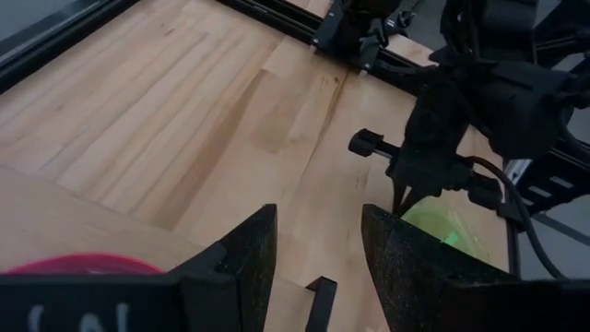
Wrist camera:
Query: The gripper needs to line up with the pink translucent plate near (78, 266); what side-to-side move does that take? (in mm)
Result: 133 mm to the left
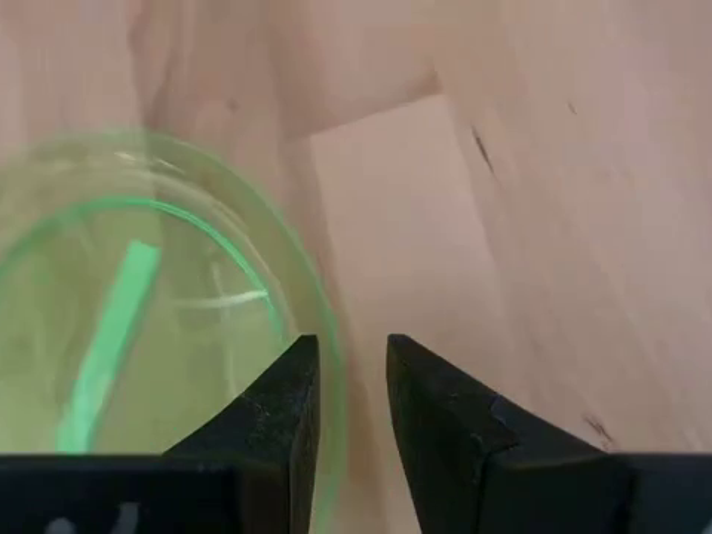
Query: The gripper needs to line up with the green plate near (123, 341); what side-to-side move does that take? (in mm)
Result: 69 mm to the left
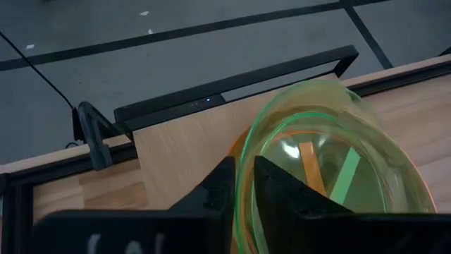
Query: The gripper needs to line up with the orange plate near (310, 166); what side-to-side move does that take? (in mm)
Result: 57 mm to the right
